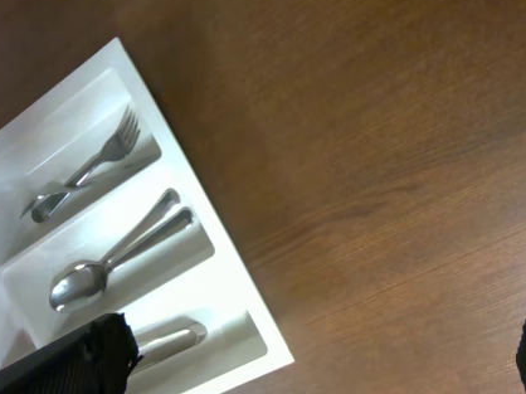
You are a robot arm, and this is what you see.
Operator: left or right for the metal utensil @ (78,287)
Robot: Hmm, left.
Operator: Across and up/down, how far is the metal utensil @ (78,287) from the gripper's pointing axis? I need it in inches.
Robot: Shift 10.5 inches to the left and 8.3 inches down.
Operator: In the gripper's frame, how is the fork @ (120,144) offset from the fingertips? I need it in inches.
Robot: The hand-frame displacement from the fingertips to the fork @ (120,144) is 8.4 inches to the left, 2.6 inches down and 13.1 inches forward.
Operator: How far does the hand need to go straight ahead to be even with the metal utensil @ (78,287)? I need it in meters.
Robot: Around 0.281 meters forward.
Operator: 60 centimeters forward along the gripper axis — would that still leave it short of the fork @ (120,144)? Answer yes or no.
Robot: no
